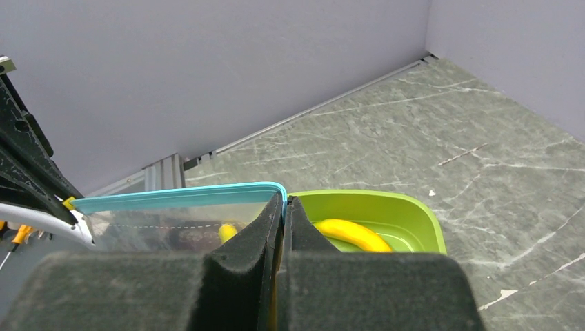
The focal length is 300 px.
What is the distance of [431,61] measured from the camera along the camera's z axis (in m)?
0.752

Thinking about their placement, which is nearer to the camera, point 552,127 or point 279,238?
point 279,238

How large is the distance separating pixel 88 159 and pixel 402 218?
26.97 inches

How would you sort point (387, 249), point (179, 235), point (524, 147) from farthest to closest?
point (524, 147)
point (387, 249)
point (179, 235)

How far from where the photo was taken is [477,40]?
639 millimetres

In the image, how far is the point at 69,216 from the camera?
23.7 cm

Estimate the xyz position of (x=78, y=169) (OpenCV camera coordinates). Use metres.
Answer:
(-0.509, 0.014, 0.689)

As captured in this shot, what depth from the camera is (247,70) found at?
672mm

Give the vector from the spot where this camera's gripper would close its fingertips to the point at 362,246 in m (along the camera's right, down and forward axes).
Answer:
(0.104, 0.107, 0.305)

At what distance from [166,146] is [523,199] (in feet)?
2.402

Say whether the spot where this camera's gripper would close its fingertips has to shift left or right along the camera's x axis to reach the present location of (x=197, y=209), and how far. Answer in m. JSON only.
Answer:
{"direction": "left", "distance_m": 0.058}

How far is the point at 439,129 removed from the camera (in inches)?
23.82

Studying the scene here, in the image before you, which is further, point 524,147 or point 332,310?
point 524,147

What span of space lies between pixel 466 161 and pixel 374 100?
0.840ft

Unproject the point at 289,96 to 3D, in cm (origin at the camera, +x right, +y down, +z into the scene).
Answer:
(-2.1, -16.9, 75.3)

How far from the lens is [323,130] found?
0.685 meters

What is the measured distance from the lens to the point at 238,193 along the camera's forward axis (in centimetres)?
16.7

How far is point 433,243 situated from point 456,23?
53.9cm

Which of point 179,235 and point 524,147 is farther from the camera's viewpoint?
point 524,147

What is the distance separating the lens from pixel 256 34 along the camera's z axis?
2.066 feet

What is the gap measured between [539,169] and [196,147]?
0.712m

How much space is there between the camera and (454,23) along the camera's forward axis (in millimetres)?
678

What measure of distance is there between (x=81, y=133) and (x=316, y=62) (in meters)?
0.549

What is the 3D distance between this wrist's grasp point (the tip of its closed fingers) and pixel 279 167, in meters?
0.495

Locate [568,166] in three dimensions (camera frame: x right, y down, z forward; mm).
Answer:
(446, 4, 488)

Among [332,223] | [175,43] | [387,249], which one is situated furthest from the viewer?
[175,43]

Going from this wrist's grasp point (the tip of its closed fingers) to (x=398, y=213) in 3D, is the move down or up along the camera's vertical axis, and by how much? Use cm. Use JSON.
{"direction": "down", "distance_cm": 5.6}
